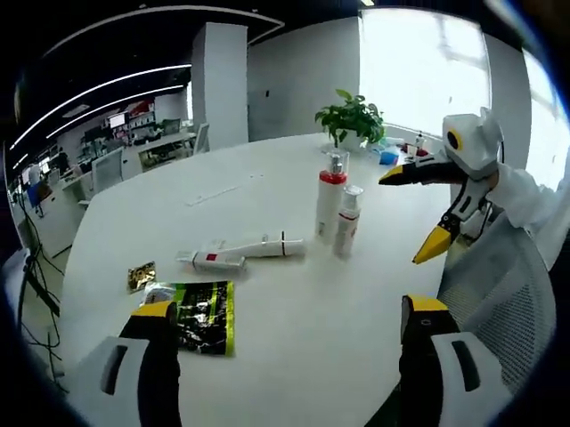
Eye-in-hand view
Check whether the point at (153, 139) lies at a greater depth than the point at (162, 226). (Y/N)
Y
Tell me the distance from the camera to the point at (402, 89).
~1.7 m
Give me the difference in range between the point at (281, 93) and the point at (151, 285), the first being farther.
~2.6 m
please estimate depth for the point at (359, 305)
~0.2 m
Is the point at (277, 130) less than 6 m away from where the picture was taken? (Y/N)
Y
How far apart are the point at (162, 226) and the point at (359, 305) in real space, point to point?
~0.4 m
